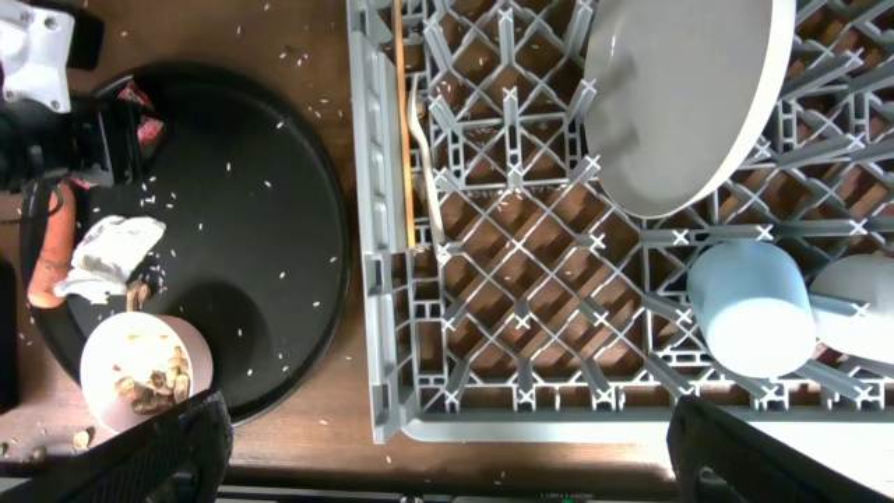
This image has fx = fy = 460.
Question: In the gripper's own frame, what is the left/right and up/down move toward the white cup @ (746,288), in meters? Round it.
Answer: It's 0.20 meters right and 0.07 meters down in the gripper's frame.

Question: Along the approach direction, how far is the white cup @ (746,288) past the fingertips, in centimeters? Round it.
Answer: Roughly 19 centimeters.

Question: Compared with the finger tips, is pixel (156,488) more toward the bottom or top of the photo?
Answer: Pixel (156,488) is closer to the bottom edge than the finger tips.

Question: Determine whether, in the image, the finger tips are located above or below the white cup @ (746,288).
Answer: In the image, the finger tips are below the white cup @ (746,288).

